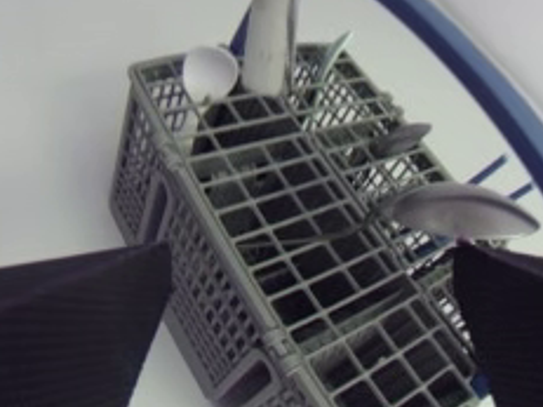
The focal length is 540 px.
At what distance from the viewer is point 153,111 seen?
0.804ft

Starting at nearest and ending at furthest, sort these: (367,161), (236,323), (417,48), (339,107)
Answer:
(236,323)
(367,161)
(339,107)
(417,48)

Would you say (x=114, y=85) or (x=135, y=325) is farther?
(x=114, y=85)

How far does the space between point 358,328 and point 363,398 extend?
0.030 m

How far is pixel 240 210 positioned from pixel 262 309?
47 mm

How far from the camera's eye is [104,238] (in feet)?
1.090

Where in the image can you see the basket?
[320,250]

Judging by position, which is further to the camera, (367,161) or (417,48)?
(417,48)

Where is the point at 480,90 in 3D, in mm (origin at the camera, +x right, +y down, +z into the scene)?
(74, -38, 175)

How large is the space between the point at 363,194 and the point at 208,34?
0.985 feet

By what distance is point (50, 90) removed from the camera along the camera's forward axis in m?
0.384

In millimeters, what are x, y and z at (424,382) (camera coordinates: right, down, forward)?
(61, 75, 206)

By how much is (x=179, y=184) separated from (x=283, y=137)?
0.196 feet

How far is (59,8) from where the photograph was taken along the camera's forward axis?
442 mm

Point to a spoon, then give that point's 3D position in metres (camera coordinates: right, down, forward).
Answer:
[464,210], at (0.063, 0.004, 0.169)

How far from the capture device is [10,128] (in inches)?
13.82

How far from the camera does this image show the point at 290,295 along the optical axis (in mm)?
216

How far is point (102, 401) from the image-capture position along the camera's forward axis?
82 millimetres

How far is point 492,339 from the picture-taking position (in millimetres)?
88
